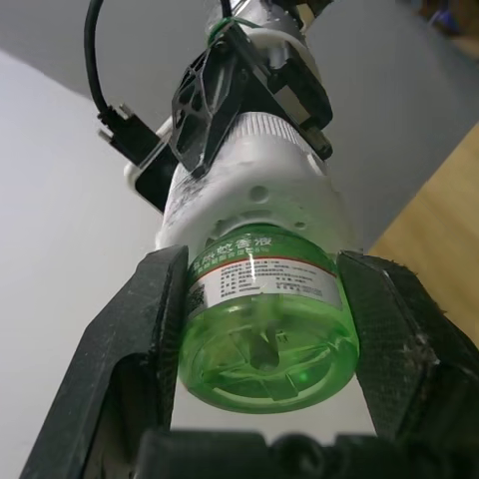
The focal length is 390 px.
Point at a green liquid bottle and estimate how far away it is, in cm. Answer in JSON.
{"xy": [271, 344], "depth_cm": 8.5}
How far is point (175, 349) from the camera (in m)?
0.078
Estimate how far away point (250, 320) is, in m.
0.081
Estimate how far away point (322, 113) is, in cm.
18.0
